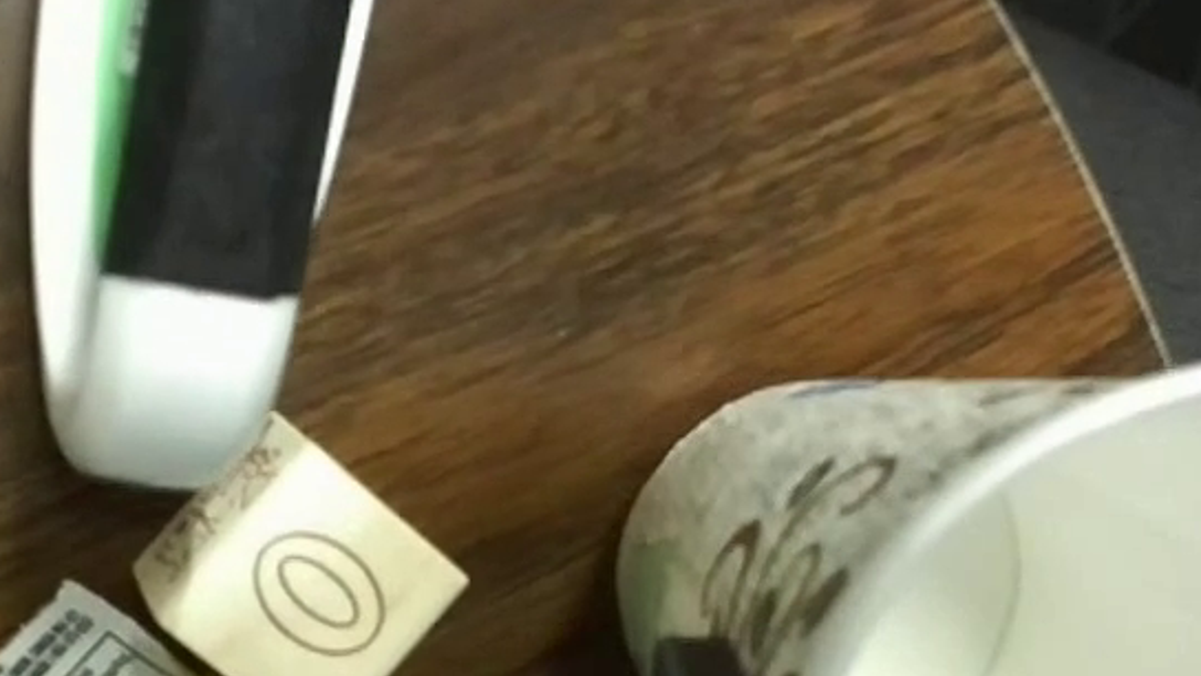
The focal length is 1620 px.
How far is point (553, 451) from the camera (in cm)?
25.3
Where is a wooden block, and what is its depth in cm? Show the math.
Location: (314, 588)
Edge pixels: (216, 673), (372, 493)
Size in the image = √((372 - 216)² + (673 - 493)²) = 238 px
Real size ≈ 3.2 cm
Distance from the camera = focal length × real size / size in the image = 1620 × 3.2 / 238 = 21.8 cm
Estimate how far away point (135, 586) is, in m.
0.241
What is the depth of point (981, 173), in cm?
26.1
